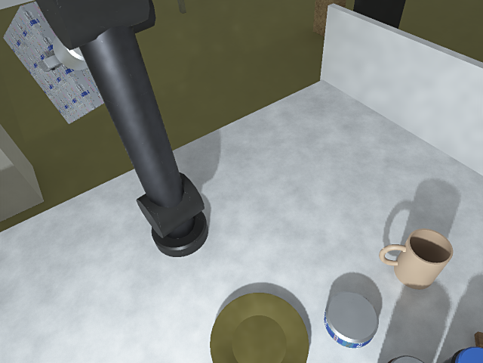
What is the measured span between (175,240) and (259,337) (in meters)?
0.245

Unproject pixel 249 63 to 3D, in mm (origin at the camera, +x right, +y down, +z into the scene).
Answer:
(56, -840, 2394)

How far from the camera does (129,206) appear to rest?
0.793 metres

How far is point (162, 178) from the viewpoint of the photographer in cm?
55.4

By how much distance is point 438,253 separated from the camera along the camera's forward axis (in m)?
0.596

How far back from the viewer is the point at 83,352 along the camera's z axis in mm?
582

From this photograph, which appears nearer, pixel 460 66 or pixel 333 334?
pixel 333 334

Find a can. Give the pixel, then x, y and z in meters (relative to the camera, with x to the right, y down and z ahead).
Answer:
(351, 319), at (0.179, 0.225, 0.550)

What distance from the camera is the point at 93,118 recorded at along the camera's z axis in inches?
82.47

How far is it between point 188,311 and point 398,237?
0.439m

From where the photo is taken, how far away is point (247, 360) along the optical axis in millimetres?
550

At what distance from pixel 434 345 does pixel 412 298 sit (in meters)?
0.080

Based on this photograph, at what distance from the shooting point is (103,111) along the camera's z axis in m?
2.136

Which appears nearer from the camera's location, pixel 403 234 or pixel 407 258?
pixel 407 258

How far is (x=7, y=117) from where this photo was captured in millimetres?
2176

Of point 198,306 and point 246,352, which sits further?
point 198,306

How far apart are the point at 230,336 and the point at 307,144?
51.4cm

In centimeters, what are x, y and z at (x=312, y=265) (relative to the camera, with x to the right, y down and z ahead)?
(13.9, 16.4, 65.6)
